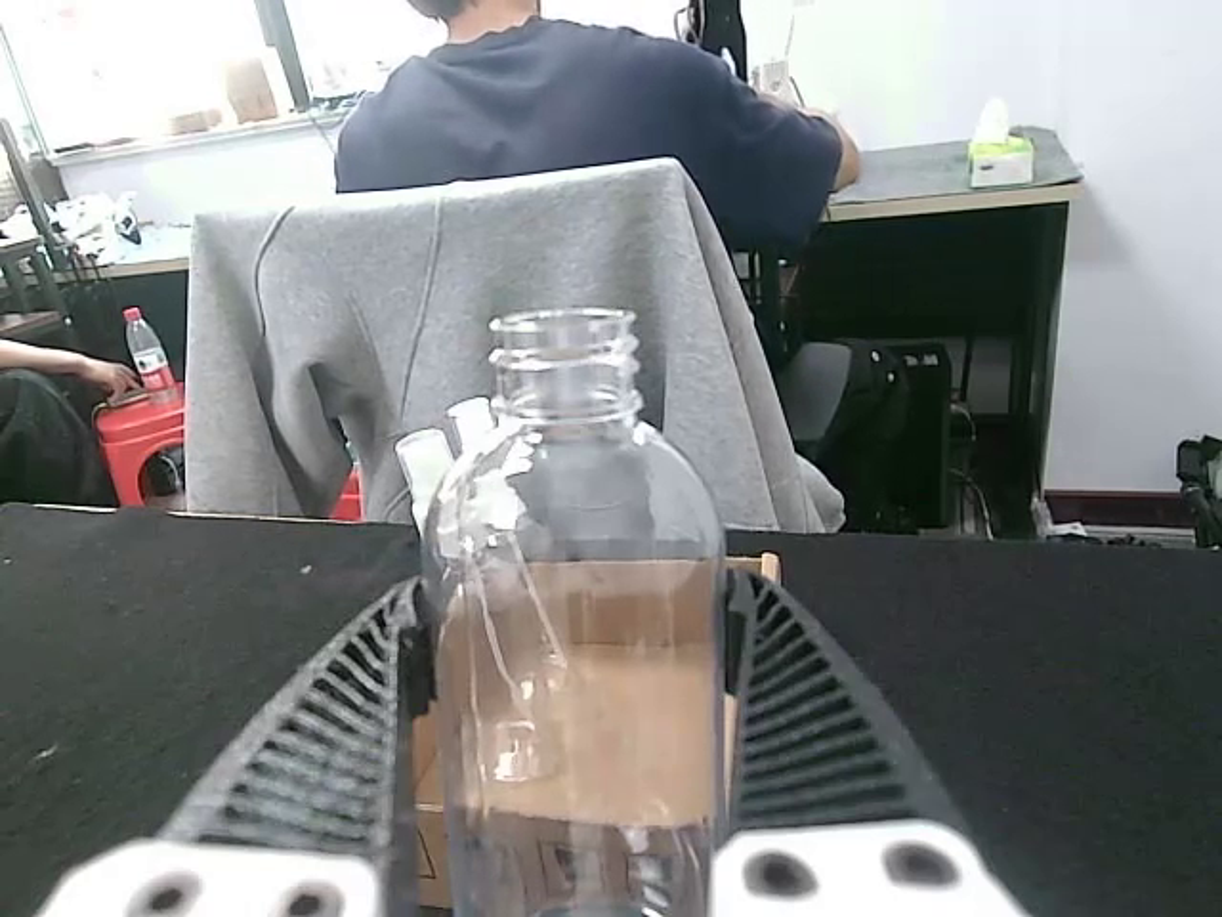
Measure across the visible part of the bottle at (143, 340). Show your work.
Actual span: about 13.8 cm
Opposite edges: (131, 308), (164, 396)
Span in the image = sqrt((164 - 131)^2 + (396 - 308)^2) = 94 px
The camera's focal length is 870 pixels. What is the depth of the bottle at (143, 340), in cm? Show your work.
Depth = focal length * actual span / span in the image = 870 * 13.8 / 94 = 127.7 cm
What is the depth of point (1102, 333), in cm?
124.4
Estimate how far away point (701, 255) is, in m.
0.59
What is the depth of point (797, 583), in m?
0.42
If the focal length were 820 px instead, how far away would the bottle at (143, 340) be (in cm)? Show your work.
Depth = focal length * actual span / span in the image = 820 * 13.8 / 94 = 120.4 cm
